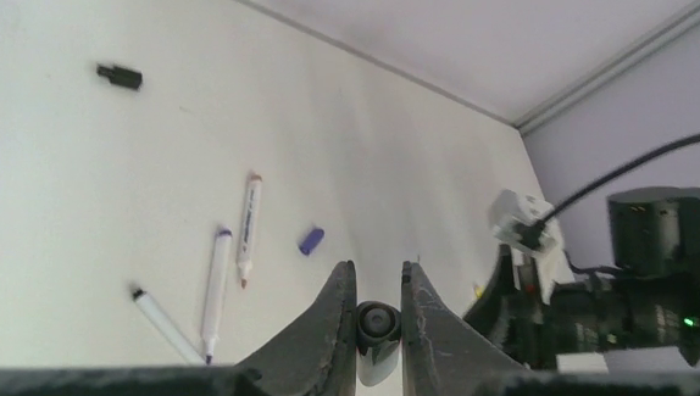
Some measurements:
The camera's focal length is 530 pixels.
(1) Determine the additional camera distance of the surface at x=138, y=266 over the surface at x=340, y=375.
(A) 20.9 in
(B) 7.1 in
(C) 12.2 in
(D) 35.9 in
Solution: C
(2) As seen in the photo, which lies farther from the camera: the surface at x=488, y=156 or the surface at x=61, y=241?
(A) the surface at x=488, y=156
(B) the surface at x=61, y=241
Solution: A
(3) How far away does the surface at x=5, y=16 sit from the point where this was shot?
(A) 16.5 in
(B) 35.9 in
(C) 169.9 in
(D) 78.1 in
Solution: A
